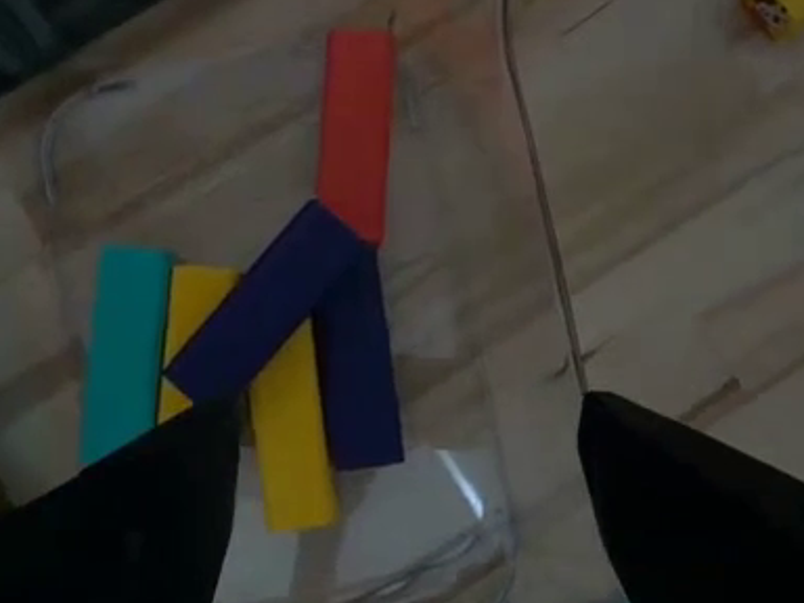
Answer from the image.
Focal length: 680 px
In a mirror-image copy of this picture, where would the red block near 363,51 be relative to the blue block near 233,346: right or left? Left
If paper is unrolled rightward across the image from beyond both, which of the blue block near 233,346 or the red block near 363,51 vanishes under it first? The blue block
